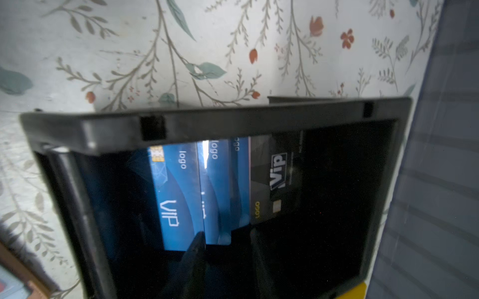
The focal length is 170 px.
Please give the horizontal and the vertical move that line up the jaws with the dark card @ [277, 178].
Right: 37 millimetres, up: 3 millimetres
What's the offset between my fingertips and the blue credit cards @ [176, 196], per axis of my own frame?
Left: 37 millimetres, up: 11 millimetres, forward: 22 millimetres
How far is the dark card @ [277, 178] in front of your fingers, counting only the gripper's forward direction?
52 millimetres
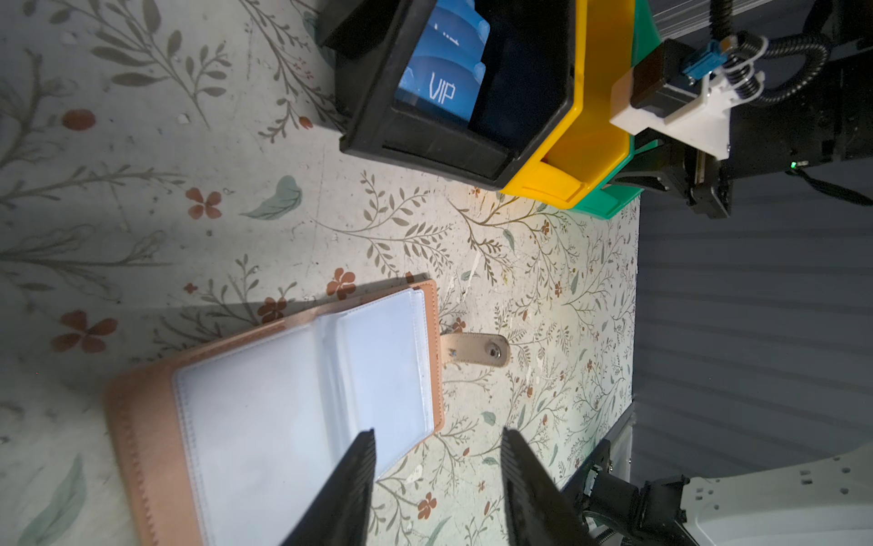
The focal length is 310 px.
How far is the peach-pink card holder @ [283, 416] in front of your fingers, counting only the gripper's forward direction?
38 millimetres
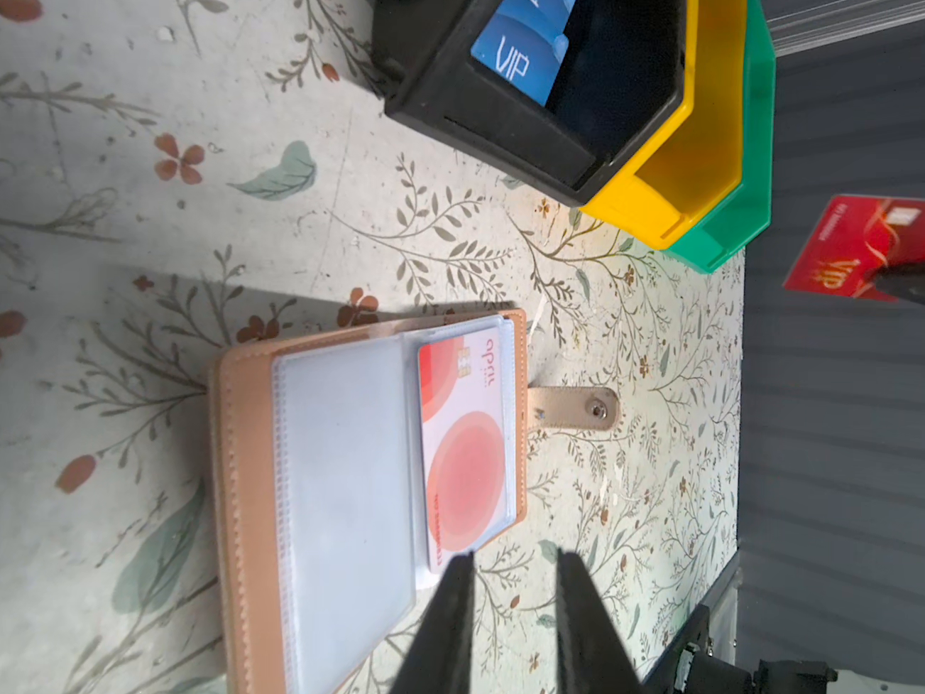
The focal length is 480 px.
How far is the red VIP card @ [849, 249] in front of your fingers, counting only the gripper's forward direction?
146 millimetres
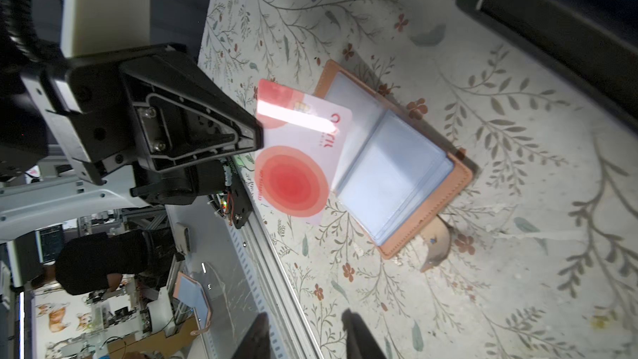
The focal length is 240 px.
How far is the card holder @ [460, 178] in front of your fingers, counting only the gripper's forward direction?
93 millimetres
